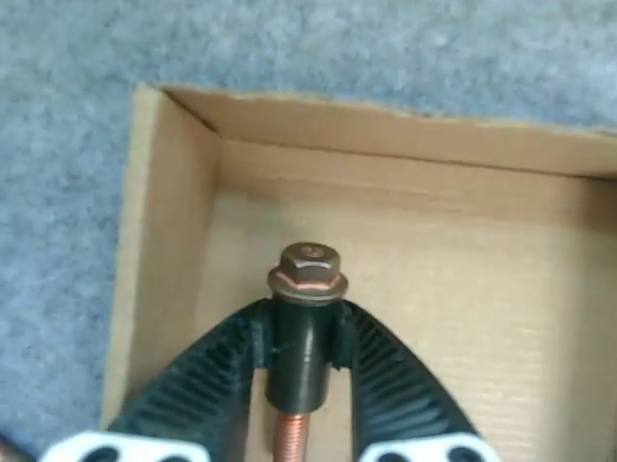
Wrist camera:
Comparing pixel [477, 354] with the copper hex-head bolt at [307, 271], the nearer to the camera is the copper hex-head bolt at [307, 271].
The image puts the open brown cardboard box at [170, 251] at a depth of 11 cm.
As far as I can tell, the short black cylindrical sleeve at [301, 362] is 12 cm from the camera.
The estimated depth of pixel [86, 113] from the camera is 15 cm.
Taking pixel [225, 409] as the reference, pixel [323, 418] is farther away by 6 cm.
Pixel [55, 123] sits 15 cm from the camera.
